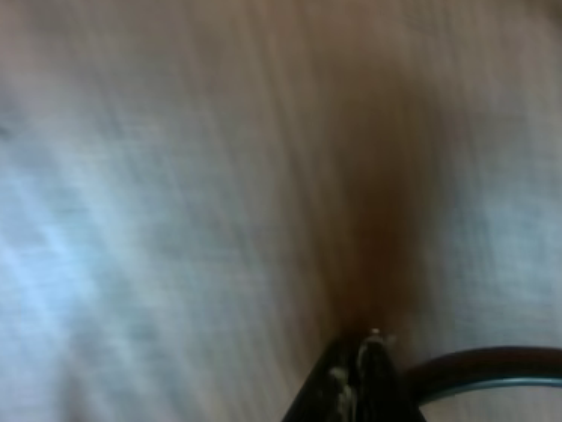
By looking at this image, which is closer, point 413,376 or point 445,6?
point 445,6

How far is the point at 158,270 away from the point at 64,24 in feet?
0.15

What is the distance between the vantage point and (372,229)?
90 mm

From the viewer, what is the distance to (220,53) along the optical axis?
0.09 meters

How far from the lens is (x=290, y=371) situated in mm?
101

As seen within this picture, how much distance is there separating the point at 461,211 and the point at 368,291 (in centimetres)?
2.4

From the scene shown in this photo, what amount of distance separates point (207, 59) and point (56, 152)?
1.25 inches

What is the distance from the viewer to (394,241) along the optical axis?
9.1cm

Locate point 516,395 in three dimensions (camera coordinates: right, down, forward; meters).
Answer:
(0.049, 0.039, 0.097)

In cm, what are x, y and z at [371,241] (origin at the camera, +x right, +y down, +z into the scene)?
(1.7, 0.6, 9.1)

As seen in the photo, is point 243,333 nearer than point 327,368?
No

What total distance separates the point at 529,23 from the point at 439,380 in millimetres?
71

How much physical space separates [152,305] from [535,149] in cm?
7.8

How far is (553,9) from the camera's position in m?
0.07

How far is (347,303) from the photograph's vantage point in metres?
0.10

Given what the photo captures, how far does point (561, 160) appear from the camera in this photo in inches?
3.28

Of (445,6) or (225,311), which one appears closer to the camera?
(445,6)

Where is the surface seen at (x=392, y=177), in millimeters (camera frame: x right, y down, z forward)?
(20, -6, 87)

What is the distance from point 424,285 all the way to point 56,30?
79 mm

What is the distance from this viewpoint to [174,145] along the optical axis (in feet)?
0.30

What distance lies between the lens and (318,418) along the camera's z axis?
0.06m
